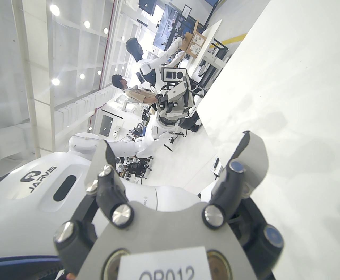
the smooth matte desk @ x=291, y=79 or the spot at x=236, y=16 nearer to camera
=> The smooth matte desk @ x=291, y=79.
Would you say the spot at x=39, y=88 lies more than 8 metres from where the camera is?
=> Nope.
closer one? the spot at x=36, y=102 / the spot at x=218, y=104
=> The spot at x=218, y=104.
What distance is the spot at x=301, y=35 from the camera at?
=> 0.27 metres.
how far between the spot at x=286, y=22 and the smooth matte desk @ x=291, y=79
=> 0.21 metres.
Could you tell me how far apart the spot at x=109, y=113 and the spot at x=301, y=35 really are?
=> 6.11 metres.
